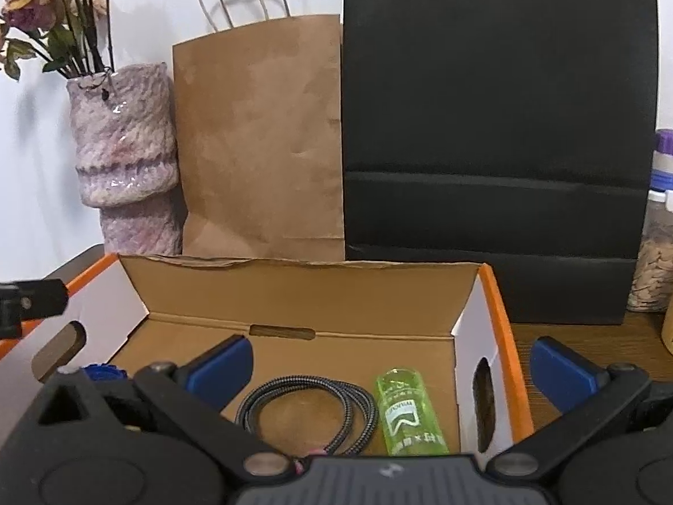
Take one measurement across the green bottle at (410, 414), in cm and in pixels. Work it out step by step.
True size ~ 3.2 cm
Endpoints: (380, 426), (432, 406)
Size in the image = sqrt((432 - 380)**2 + (426 - 406)**2) = 56 px
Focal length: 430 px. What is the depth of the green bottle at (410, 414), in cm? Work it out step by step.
Depth = focal length * true size / size in the image = 430 * 3.2 / 56 = 24.6 cm
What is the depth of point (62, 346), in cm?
24.8
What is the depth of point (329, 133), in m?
0.388
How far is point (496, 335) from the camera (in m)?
0.239
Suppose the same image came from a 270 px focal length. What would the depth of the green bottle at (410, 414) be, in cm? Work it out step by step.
Depth = focal length * true size / size in the image = 270 * 3.2 / 56 = 15.4 cm
